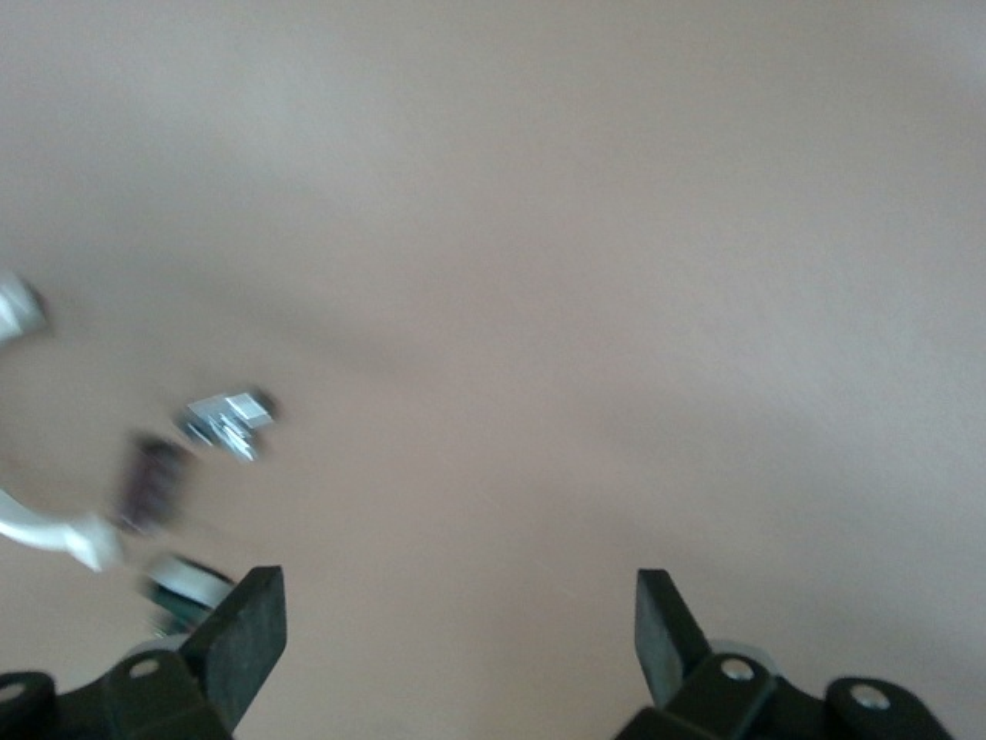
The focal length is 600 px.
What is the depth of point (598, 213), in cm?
37.9
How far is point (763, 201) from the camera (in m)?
0.37
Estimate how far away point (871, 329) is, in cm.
38.4
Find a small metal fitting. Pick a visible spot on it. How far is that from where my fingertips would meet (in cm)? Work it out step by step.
Where the fingertips would meet: pixel (460, 602), depth ≈ 16.4 cm
Small metal fitting: pixel (227, 424), depth ≈ 39.4 cm
Forward = object depth - fingertip depth = 39.4 - 16.4 = 23.0 cm
Right of the fingertips ≈ -16.9 cm
Down from the fingertips ≈ -3.0 cm
Straight-line distance = √(forward² + right² + down²) = √(23.0² + (-16.9)² + (-3.0)²) = 28.7 cm
